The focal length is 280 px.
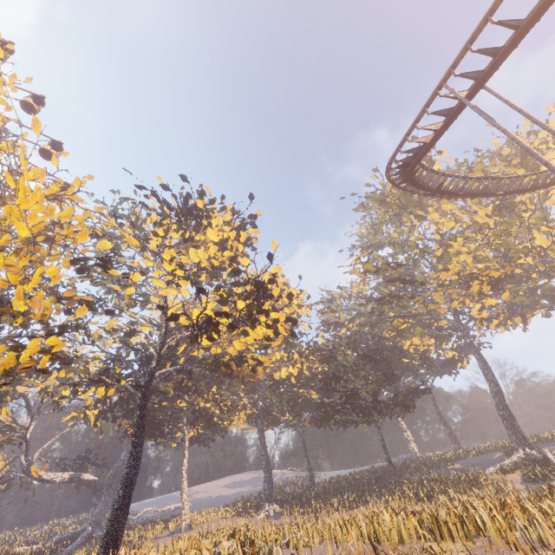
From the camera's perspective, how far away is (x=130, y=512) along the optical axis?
5838 centimetres

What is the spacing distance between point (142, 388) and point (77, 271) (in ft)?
34.0

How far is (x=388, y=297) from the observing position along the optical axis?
36.3 meters

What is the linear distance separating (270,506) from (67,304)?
123 feet

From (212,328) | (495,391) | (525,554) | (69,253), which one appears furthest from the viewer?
(495,391)

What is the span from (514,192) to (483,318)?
16052 mm

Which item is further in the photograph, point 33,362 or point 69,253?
point 69,253

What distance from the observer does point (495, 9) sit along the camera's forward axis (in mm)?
9672

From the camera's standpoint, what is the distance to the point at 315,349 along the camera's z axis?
45219 millimetres

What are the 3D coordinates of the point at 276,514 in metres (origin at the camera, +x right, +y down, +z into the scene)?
(-0.16, 29.33, 34.31)

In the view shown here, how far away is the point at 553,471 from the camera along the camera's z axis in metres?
22.2

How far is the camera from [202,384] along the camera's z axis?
40.7 metres

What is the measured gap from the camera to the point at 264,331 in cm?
2331

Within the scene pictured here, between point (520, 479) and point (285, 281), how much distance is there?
1337 inches

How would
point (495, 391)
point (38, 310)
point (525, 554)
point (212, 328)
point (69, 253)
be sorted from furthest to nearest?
point (495, 391) > point (212, 328) > point (69, 253) > point (525, 554) > point (38, 310)

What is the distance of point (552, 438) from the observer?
33250 millimetres

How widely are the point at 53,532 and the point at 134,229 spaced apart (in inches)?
2427

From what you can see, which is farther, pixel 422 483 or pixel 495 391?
pixel 495 391

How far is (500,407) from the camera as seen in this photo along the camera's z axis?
103ft

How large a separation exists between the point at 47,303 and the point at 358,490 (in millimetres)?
38768

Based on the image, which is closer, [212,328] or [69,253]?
[69,253]

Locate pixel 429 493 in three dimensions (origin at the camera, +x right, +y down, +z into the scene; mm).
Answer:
(12863, 18286, 23453)

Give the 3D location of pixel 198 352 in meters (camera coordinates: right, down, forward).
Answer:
(-6.45, 6.10, 22.56)
